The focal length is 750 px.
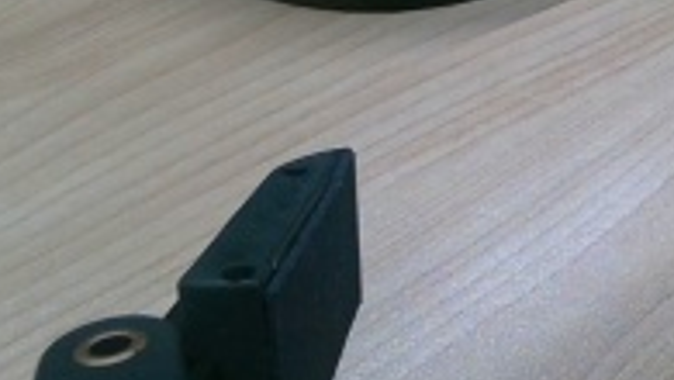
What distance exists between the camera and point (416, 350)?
148 mm

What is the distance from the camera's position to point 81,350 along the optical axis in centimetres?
7.3

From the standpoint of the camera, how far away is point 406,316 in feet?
0.50

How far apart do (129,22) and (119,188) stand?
0.200 feet

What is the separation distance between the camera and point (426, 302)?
0.15 m

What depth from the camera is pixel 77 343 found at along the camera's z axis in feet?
0.24

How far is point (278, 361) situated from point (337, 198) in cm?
2.6

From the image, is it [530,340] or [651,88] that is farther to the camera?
[651,88]

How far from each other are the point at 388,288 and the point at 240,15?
0.10 metres

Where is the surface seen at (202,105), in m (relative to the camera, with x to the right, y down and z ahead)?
(-0.033, -0.021, 0.198)

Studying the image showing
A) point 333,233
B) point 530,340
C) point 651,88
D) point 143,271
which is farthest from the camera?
point 651,88

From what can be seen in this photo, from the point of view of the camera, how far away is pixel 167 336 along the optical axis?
2.88 inches

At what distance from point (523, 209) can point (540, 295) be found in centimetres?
2.3

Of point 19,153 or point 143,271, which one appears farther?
point 19,153

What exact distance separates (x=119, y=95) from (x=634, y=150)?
5.12 inches

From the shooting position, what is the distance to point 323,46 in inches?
8.24

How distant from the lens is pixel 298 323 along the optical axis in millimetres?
80

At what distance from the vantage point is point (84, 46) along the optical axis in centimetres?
21.7

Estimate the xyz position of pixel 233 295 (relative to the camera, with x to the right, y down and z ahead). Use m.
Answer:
(-0.009, 0.010, 0.073)

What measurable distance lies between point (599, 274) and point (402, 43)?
88mm

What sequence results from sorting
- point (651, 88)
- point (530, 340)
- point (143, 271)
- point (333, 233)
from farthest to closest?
point (651, 88) > point (143, 271) > point (530, 340) > point (333, 233)

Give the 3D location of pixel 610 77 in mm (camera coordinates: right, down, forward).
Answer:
(73, -30, 191)

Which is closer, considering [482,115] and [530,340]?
[530,340]
